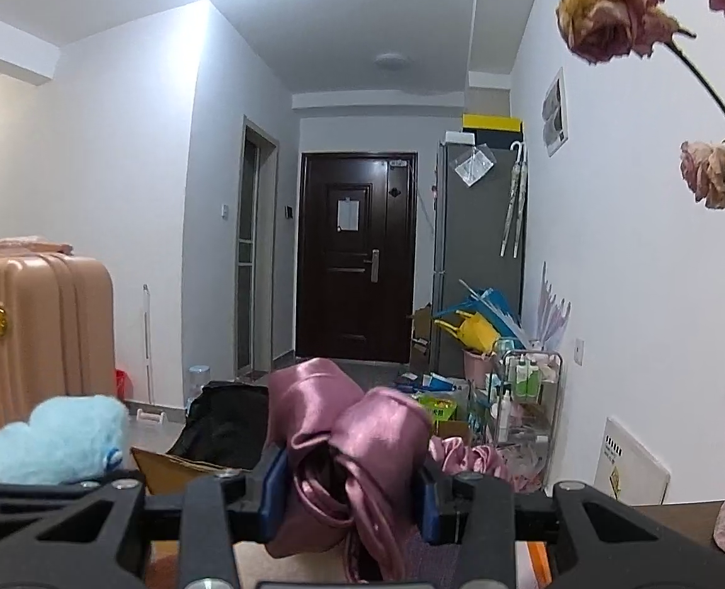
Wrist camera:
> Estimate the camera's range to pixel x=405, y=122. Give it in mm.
4473 mm.
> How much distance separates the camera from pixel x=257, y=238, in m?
4.016 m.
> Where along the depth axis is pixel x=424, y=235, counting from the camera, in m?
4.587 m.
